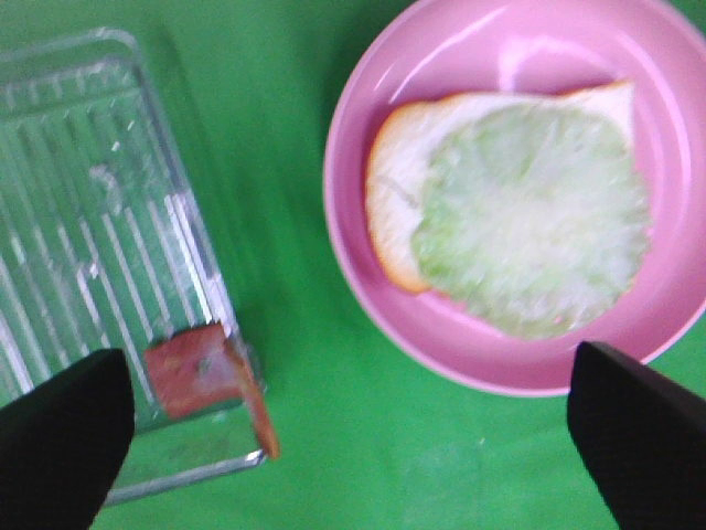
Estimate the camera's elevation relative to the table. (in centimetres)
26.9 cm.
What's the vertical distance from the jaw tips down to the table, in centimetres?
15.7 cm.
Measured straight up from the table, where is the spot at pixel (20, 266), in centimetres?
0.0 cm.
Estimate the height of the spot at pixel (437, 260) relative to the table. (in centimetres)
2.4 cm.
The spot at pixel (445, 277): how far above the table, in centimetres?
2.3 cm.
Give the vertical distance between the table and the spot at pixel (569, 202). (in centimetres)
2.4 cm.
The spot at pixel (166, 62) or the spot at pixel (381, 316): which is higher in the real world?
The spot at pixel (381, 316).
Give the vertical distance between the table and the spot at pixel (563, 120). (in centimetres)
2.3 cm.
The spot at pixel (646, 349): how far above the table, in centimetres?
2.9 cm.
